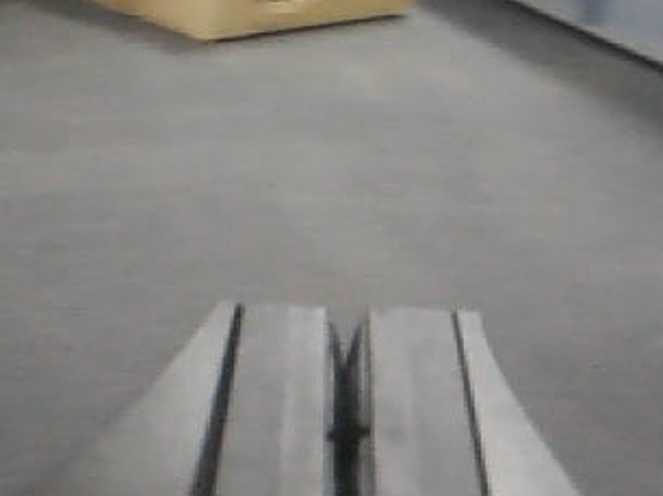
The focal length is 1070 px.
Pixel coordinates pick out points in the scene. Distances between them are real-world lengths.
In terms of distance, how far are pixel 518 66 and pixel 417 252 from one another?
1.259ft

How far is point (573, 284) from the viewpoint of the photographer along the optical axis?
0.496 m

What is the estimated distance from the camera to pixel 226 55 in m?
0.806

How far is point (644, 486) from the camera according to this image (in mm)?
361

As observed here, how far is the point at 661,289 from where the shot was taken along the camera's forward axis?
0.499 meters

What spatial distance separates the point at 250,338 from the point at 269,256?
1.272ft

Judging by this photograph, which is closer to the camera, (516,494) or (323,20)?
(516,494)

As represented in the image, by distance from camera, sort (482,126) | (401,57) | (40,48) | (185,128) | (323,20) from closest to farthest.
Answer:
(185,128) < (482,126) < (40,48) < (401,57) < (323,20)

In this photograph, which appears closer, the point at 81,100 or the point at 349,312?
the point at 349,312

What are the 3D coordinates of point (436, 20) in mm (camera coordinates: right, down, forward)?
(97, -210, 976)

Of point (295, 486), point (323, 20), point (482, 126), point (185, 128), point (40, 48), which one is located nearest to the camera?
point (295, 486)

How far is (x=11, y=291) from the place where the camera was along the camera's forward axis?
44.4cm

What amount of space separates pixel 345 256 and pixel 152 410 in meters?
0.405

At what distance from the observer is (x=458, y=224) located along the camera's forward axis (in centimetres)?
54.6

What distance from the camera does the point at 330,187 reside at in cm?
57.9

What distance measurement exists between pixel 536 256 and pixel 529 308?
5.8 cm

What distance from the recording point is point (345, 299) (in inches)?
18.22

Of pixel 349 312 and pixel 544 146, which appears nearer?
pixel 349 312

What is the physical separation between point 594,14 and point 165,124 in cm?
43.9

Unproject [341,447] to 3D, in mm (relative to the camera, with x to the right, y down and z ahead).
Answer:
(1, 17, 92)

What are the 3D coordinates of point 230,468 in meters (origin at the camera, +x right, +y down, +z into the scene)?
(-0.008, 0.018, 0.088)

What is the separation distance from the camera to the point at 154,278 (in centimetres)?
46.5

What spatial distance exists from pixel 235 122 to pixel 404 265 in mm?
210
